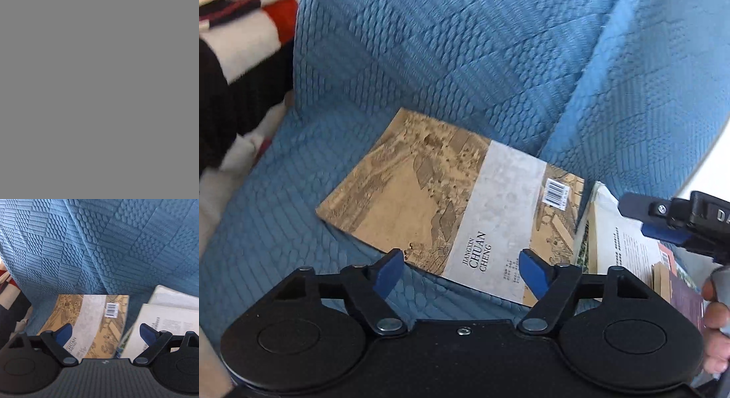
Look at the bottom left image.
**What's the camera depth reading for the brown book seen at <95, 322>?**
about 0.297 metres

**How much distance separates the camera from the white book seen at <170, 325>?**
about 0.198 metres

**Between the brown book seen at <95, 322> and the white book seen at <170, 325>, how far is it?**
about 0.173 metres

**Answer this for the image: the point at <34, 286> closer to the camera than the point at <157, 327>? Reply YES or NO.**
NO

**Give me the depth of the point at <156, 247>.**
about 0.222 metres

